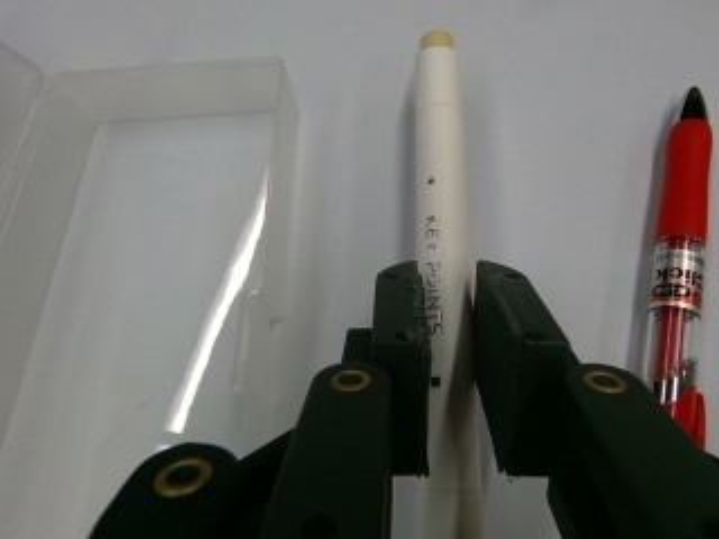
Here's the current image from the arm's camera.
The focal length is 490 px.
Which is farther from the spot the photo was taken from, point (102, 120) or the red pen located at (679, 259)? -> The more distant is point (102, 120).
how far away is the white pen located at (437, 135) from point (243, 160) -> Just about 2.8 in.
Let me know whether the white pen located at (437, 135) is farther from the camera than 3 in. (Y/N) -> Y.
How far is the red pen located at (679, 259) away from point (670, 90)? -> About 2.6 in, straight-line.
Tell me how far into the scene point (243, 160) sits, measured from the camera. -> About 6.1 in from the camera.
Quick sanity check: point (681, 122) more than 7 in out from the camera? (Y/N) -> N.
